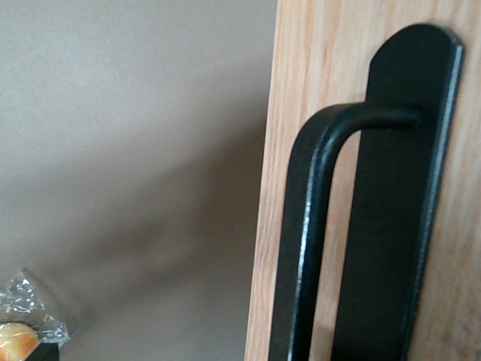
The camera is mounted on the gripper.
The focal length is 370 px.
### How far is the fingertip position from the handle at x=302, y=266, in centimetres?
About 9.2 cm straight-line.

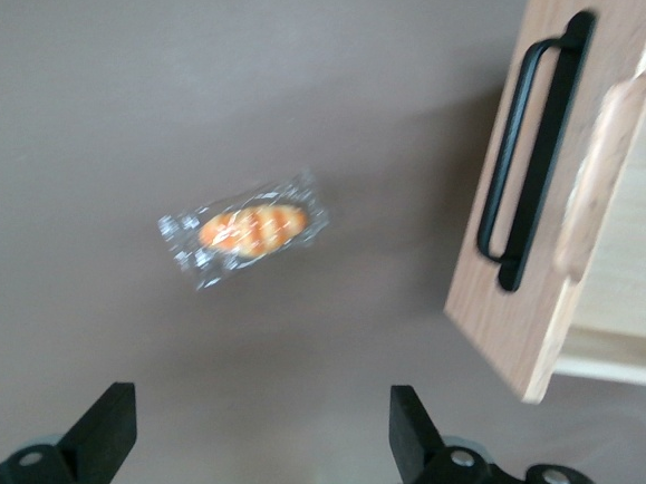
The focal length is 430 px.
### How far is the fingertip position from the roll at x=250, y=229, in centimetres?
About 36.9 cm straight-line.

